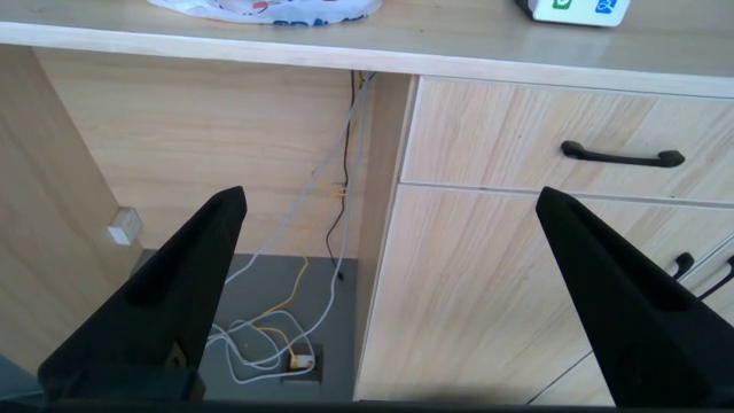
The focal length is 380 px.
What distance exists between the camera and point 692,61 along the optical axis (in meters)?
0.37

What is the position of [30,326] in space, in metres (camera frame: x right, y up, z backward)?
(-0.770, -0.242, -0.890)

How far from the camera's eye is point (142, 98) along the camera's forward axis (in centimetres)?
90.8

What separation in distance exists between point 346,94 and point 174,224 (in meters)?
0.72

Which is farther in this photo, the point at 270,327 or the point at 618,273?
the point at 270,327

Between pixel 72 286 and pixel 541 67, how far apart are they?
1.16 m

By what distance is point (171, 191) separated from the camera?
3.672 feet

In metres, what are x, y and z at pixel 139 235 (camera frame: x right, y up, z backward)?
(-0.744, -0.054, -1.259)

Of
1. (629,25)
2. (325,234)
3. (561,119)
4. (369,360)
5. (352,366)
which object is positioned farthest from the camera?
(325,234)

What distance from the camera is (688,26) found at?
44.5 cm

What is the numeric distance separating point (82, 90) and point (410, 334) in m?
0.92

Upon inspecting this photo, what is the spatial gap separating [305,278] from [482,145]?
964 mm

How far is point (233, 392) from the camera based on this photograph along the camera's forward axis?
105.6 centimetres

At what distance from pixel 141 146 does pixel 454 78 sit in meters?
0.94

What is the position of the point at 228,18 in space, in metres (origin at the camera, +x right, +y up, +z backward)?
(-0.123, 0.176, -0.339)

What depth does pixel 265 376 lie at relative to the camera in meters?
1.08

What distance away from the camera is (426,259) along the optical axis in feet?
1.79

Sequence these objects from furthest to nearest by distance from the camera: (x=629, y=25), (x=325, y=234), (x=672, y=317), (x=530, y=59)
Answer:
(x=325, y=234), (x=629, y=25), (x=530, y=59), (x=672, y=317)

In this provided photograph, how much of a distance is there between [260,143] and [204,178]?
0.710 ft

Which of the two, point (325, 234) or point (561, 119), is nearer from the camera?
point (561, 119)

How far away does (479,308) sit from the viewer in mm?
645

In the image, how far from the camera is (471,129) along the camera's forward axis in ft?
1.27

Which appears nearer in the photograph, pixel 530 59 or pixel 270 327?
pixel 530 59
